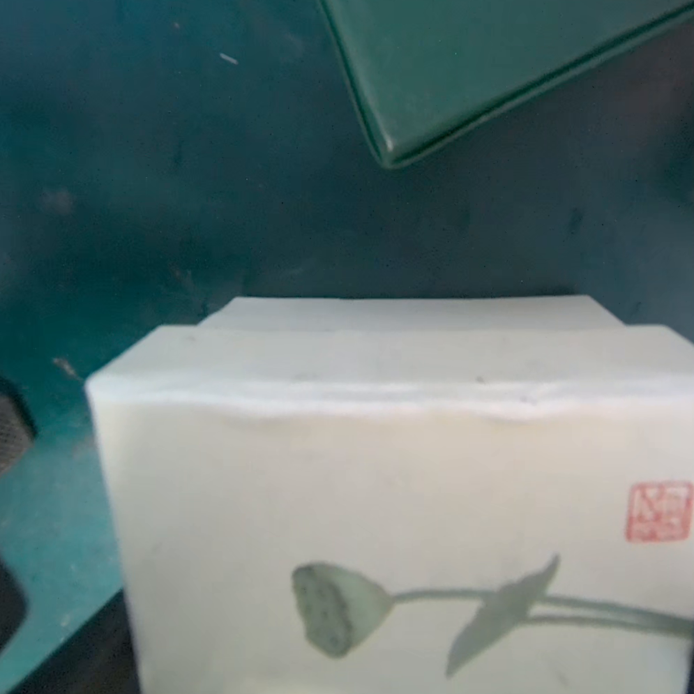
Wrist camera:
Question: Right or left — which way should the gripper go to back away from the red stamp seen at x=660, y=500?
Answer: Left

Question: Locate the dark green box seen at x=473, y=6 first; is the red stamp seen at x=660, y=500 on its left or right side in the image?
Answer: Right

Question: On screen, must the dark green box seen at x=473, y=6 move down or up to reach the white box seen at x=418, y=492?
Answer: Down

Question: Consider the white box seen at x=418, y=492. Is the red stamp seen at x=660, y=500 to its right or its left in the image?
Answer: Right

